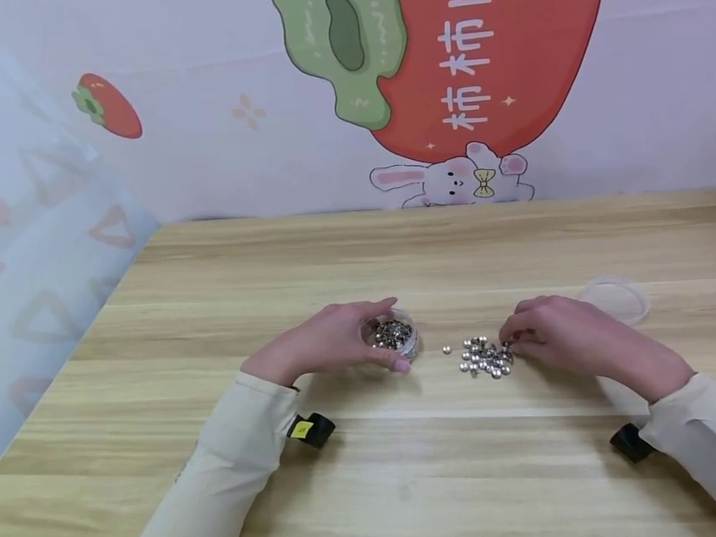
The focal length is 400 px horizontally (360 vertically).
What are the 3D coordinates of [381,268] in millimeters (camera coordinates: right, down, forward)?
(33, 0, 540)

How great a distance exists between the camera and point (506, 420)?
14.71 inches

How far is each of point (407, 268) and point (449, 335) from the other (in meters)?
0.124

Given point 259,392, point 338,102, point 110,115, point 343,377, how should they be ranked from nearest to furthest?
1. point 259,392
2. point 343,377
3. point 338,102
4. point 110,115

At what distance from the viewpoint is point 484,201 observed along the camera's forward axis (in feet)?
1.940

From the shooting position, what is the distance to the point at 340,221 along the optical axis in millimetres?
630

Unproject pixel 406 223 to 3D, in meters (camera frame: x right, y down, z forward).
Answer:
(0.074, -0.075, 0.598)

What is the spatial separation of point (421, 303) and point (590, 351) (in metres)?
0.217

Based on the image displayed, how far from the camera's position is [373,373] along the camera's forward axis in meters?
0.439

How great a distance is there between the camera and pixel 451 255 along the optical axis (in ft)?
1.735

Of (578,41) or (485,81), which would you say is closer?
(578,41)

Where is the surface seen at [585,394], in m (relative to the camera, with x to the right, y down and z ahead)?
(0.228, 0.141, 0.372)

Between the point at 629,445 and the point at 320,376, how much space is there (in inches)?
11.92

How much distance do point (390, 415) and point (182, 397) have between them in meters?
0.238

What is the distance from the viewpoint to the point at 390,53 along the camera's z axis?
1.463ft

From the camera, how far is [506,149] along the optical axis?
523 millimetres

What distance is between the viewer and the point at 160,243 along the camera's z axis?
67.3 cm

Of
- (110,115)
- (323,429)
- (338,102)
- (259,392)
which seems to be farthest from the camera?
(110,115)

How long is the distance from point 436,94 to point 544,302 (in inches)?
12.26

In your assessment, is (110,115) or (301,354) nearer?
(301,354)

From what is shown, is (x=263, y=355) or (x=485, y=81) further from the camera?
(x=485, y=81)

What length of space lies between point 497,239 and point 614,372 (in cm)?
27.6

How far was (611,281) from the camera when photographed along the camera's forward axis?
445 millimetres
